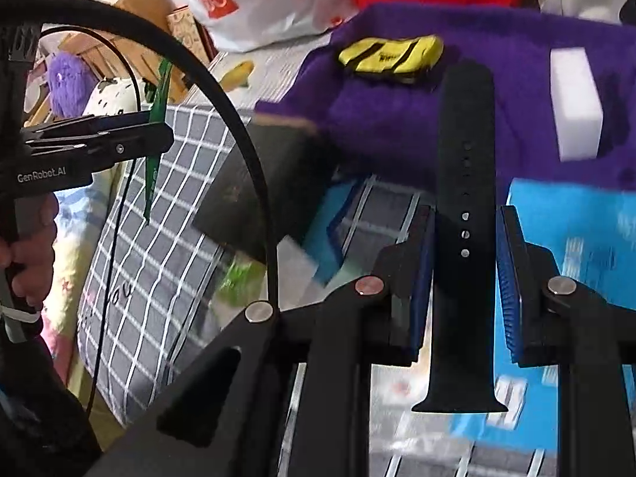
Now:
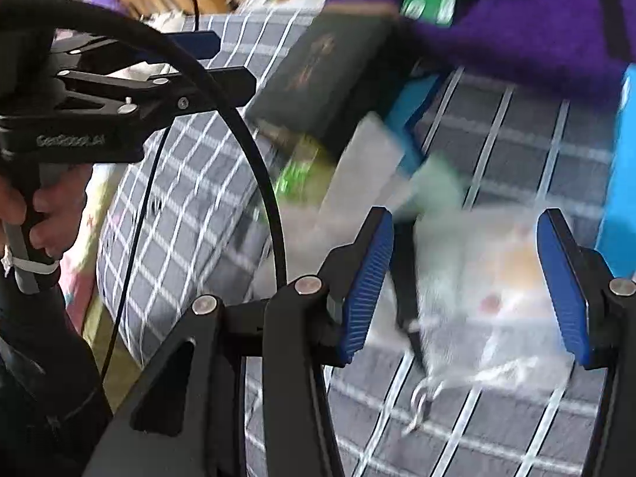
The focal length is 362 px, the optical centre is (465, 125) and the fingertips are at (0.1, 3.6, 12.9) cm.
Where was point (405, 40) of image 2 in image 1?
[324, 148]
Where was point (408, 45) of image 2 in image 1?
[327, 153]
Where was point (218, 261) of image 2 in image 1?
[184, 344]
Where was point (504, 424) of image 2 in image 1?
out of view
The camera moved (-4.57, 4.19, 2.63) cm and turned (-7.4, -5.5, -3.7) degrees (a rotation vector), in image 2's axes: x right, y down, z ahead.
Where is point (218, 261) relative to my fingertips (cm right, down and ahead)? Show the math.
In image 1: (184, 344)
Lens distortion: too large to triangulate
Depth ~ 21.5 cm
Right of the camera ~ -18.9 cm
Down from the camera ~ 10.4 cm
From the fingertips = (right, down, depth) - fingertips = (-18.9, 10.4, 21.5) - (0.1, 3.6, 12.9) = (-19.0, 6.8, 8.6) cm
Is that point where the fingertips would close? no
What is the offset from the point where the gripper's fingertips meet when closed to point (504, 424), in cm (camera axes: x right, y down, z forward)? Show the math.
In image 1: out of view, so can't triangulate
Depth ~ 14.4 cm
Right of the camera ~ 2.1 cm
Down from the camera ~ 16.1 cm
From the fingertips = (right, down, depth) - fingertips = (2.1, 16.1, 14.4) - (0.1, 3.6, 12.9) = (2.0, 12.5, 1.5) cm
Is that point where the fingertips would close? no
